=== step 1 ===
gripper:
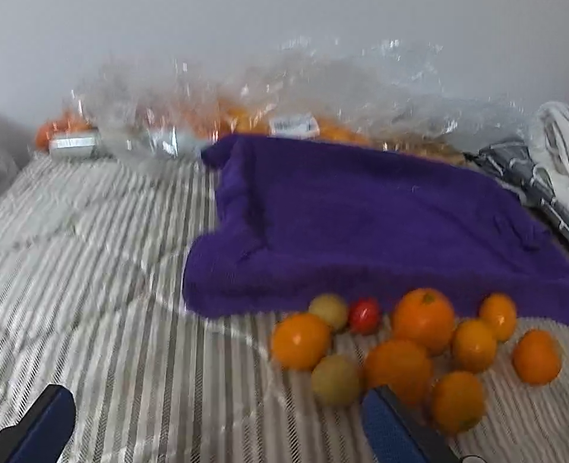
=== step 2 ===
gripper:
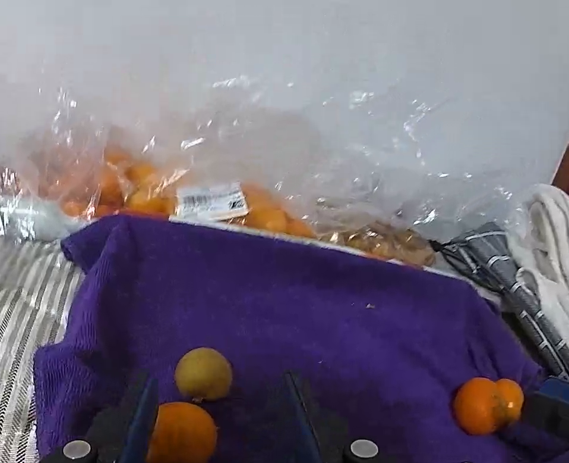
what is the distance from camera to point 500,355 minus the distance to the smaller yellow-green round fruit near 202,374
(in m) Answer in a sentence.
I'd say 0.113 m.
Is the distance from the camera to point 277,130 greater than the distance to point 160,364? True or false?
True
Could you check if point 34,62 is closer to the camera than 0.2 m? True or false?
False
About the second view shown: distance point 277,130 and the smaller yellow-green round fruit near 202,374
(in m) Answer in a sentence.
It comes to 0.262 m.
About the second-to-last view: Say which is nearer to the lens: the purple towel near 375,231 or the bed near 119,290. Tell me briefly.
The bed, I think.
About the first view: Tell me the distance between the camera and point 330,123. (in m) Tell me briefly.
About 0.448 m from the camera.
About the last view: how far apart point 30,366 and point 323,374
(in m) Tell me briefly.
Estimated: 0.168 m.
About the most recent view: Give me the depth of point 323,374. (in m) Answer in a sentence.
It's about 0.209 m away.
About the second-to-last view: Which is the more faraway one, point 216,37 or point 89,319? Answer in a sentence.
Point 216,37 is deeper.
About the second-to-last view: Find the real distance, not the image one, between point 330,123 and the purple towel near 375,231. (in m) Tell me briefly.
About 0.191 m apart.
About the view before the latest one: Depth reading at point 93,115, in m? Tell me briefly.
Roughly 0.355 m from the viewpoint.
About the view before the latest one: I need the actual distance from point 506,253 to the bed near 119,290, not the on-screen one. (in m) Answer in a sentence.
It's about 0.358 m.
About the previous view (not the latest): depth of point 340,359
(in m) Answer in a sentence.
I'd say 0.177 m.
